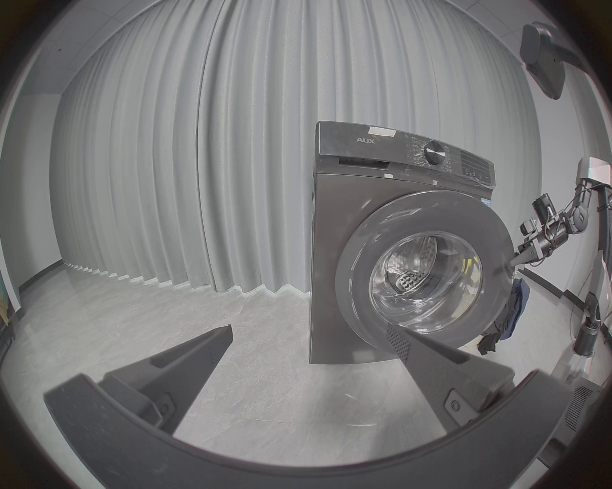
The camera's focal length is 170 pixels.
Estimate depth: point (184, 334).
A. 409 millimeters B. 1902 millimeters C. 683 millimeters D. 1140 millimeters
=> C
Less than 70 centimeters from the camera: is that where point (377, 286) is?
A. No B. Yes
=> B
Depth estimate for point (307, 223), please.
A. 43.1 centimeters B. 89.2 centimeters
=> B
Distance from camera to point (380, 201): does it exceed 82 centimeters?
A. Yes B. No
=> B
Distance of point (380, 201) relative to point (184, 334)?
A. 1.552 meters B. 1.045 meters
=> B
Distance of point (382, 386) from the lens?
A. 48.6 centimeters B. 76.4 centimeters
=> A
